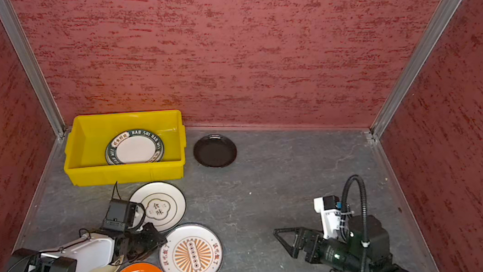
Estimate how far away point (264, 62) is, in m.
1.06
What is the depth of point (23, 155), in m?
1.04
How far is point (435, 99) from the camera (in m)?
0.98
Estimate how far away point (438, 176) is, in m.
0.96
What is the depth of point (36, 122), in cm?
113.7
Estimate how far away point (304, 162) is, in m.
1.16
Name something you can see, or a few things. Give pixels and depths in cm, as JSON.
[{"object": "small black dish", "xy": [213, 150], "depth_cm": 116.7}, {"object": "white plate orange sunburst", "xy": [189, 254], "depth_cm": 92.5}]
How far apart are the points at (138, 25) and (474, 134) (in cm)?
94.2
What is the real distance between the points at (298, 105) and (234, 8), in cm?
44.3
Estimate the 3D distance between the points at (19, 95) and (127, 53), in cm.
35.9
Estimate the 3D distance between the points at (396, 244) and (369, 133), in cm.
48.3
